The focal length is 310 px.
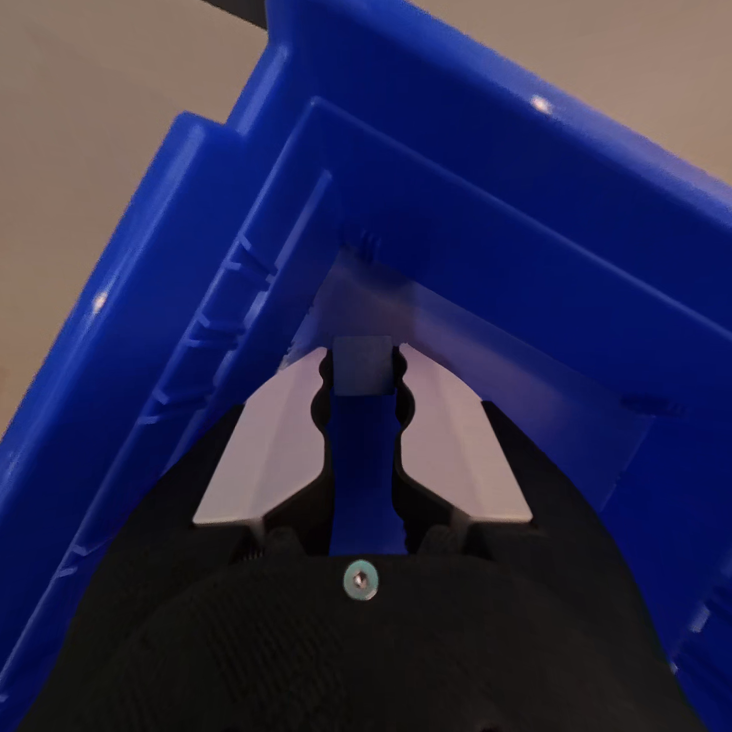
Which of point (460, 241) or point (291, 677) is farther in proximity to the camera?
point (460, 241)

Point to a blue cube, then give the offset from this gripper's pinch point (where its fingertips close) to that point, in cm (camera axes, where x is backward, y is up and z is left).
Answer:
(362, 366), offset (2.0, -0.7, 0.0)

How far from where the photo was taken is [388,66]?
0.203ft

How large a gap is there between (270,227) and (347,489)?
126 mm

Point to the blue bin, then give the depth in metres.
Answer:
(222, 190), 0.067 metres

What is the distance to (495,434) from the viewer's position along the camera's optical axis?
83 millimetres

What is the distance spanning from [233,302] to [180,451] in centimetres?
5.7

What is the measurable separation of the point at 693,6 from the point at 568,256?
199mm

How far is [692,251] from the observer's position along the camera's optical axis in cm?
6.7

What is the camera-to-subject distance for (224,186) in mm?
67

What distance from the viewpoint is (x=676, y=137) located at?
158mm

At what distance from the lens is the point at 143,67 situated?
0.499ft

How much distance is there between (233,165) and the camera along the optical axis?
6.6 cm

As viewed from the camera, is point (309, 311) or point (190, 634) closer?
point (190, 634)

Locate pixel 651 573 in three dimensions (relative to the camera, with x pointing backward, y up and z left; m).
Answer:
(-0.131, -0.088, -0.121)

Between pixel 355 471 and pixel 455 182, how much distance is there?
132mm

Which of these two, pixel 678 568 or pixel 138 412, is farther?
pixel 678 568

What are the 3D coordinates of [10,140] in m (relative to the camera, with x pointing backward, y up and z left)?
(-0.152, 0.112, 0.176)

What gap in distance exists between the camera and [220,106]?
154 millimetres
